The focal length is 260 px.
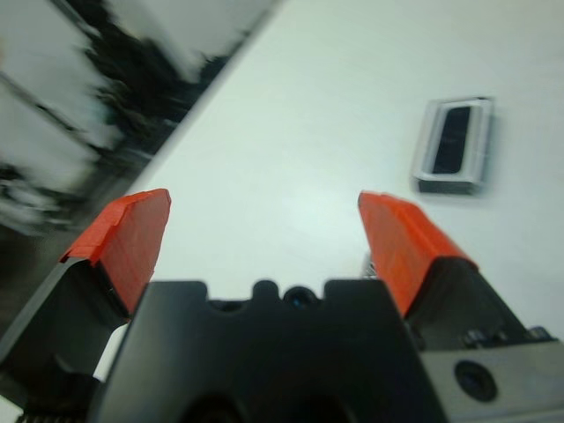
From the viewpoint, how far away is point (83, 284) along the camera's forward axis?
72 millimetres

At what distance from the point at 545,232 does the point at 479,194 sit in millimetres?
55

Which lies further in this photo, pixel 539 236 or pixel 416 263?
pixel 539 236

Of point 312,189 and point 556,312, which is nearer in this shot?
point 556,312

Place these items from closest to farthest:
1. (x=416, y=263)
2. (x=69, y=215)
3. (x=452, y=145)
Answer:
(x=416, y=263), (x=452, y=145), (x=69, y=215)

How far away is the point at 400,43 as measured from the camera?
42.2 cm

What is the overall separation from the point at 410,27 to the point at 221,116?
0.403m

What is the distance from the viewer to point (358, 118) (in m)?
0.377

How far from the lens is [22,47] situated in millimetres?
2260

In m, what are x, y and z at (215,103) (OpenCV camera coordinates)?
(-0.131, -0.310, 0.696)

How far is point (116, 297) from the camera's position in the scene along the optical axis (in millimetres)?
82

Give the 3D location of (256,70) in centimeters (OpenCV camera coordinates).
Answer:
(-2.4, -39.1, 68.3)

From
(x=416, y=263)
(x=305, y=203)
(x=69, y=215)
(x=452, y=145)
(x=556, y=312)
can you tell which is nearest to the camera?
(x=416, y=263)

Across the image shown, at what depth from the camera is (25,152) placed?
2.537m

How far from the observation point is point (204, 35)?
2.851 metres

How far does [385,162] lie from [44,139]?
10.857 ft

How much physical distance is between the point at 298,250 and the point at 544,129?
25.6 centimetres

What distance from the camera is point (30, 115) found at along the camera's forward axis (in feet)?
8.011

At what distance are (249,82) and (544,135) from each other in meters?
0.581

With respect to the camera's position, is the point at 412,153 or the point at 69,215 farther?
the point at 69,215

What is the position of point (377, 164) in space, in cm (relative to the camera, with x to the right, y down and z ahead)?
(13.3, -6.8, 31.3)

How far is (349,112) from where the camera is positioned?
39.5 centimetres

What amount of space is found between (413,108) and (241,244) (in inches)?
11.00
